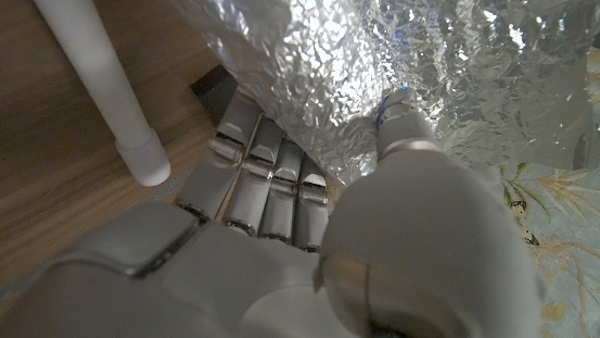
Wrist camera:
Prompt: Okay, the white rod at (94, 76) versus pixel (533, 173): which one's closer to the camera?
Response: The white rod at (94, 76) is in front.

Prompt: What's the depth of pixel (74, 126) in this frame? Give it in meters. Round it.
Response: Pixel (74, 126) sits about 0.19 m away.

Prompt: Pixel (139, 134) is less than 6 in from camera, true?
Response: no

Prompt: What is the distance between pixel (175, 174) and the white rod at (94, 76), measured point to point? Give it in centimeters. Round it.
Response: Somewhere around 14 cm.

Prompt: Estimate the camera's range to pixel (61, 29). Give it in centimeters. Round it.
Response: Estimated at 14 cm.

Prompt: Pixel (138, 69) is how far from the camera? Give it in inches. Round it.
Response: It's about 8 in away.

